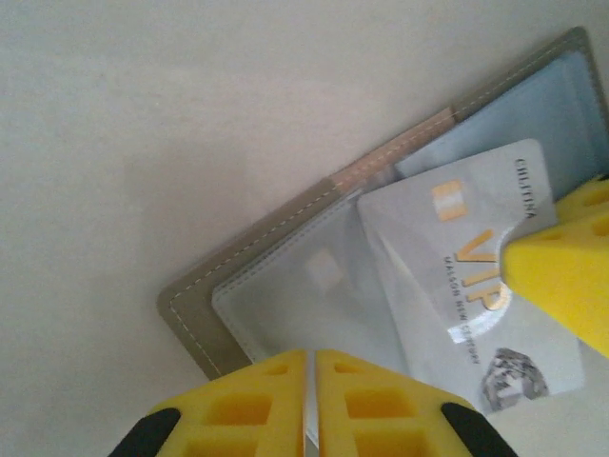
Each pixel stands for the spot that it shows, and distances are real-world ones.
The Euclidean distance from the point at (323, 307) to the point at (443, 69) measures 0.08 metres.
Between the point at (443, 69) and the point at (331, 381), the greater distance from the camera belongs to the point at (443, 69).
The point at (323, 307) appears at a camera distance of 0.11 metres.
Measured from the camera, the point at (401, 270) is 0.11 metres away.
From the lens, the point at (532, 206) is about 0.11 metres away.
